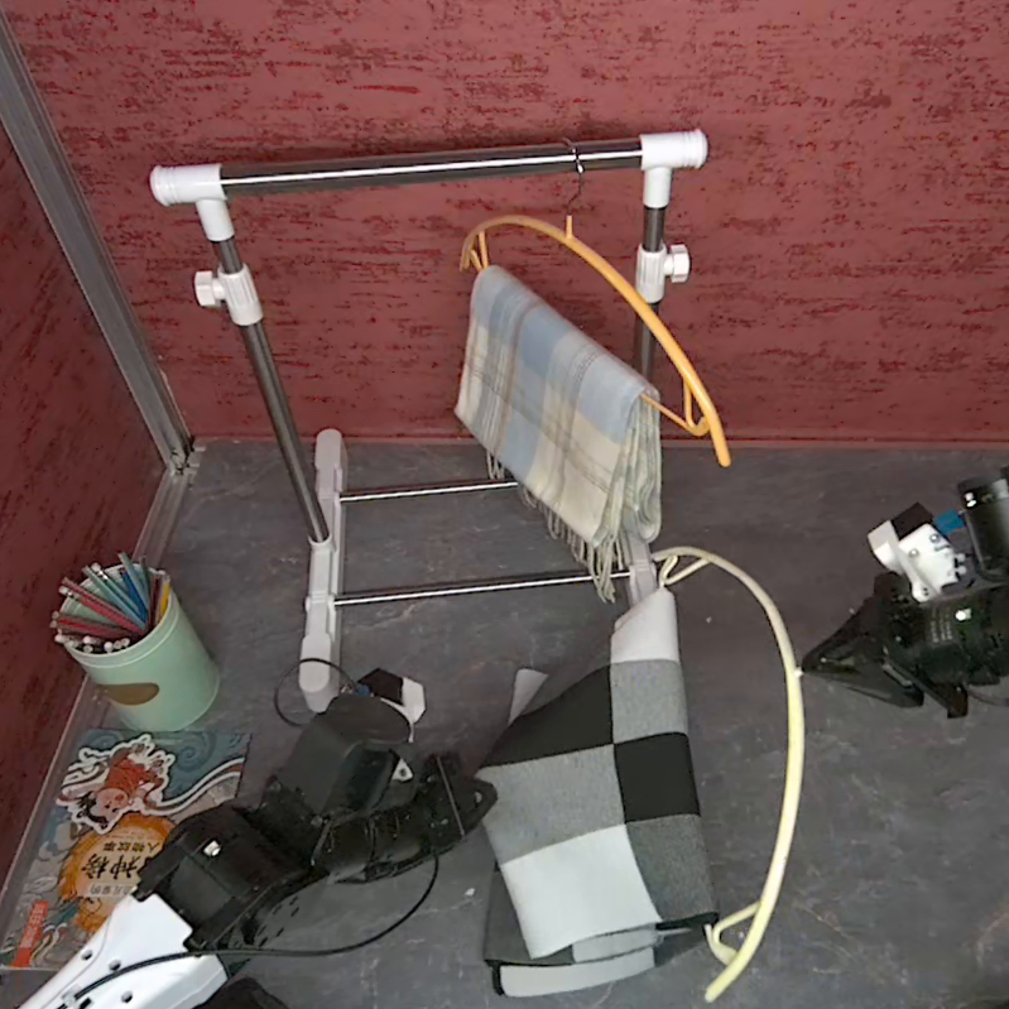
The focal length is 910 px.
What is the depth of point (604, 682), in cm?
79.7
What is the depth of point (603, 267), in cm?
76.9
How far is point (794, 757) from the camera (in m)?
0.665
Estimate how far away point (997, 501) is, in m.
0.554
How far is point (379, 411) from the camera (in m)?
1.232
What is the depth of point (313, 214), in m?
1.005
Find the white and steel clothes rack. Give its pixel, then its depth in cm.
(312, 471), 115.5 cm
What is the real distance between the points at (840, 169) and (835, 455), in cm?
39.0
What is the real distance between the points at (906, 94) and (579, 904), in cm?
81.6
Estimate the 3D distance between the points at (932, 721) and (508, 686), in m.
0.458
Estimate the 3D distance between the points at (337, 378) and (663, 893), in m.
0.783
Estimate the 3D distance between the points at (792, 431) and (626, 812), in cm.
69.2
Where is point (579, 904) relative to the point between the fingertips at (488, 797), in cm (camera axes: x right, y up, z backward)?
7.5, -7.8, 2.6
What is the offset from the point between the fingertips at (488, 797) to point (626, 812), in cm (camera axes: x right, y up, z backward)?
11.4, -0.2, 3.3
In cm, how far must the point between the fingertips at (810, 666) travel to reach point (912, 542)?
11.9
